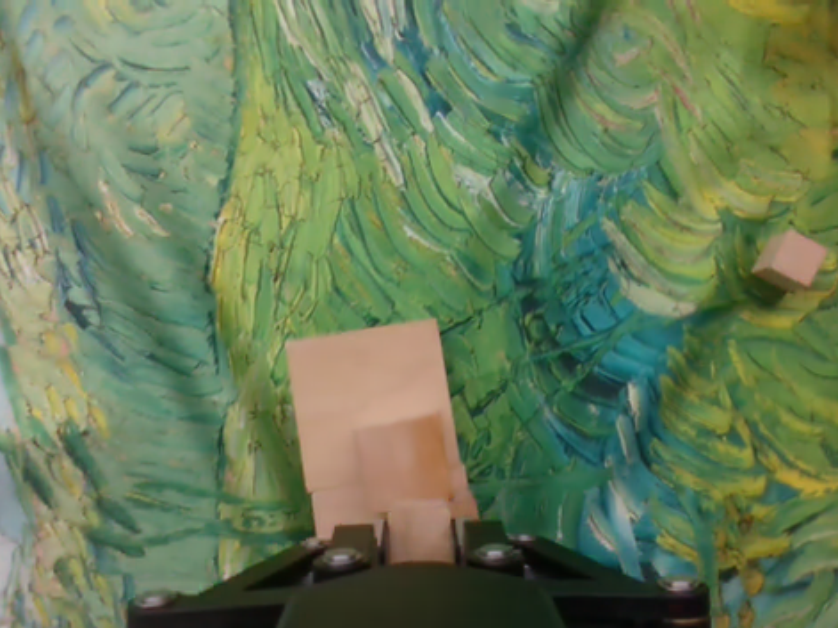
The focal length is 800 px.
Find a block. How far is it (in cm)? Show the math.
Location: (792, 257)
Edges: (778, 286), (803, 235)
Size in the image = √((803 − 778)² + (286 − 235)²) = 57 px
Physical size ≈ 2.5 cm
Distance from the camera = focal length × physical size / size in the image = 800 × 2.5 / 57 = 35.1 cm
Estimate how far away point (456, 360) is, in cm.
37.6
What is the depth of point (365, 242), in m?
0.378
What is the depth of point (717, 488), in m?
0.375
